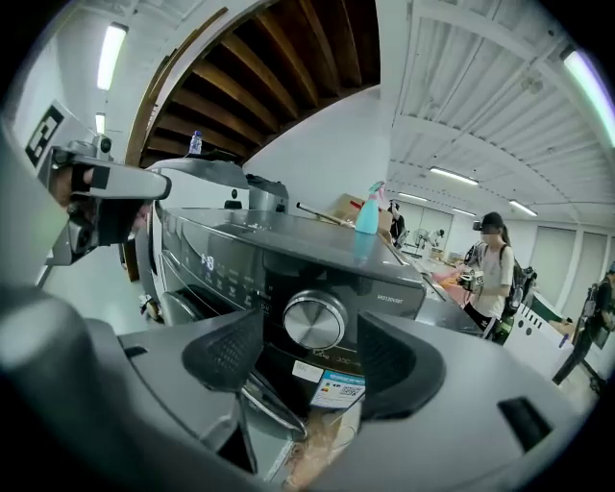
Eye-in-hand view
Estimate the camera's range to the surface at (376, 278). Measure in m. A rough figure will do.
0.13 meters.

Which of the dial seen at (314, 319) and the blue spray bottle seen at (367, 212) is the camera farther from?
The blue spray bottle.

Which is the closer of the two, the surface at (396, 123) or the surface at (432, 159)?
The surface at (396, 123).

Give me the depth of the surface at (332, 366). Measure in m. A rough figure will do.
0.15 meters.

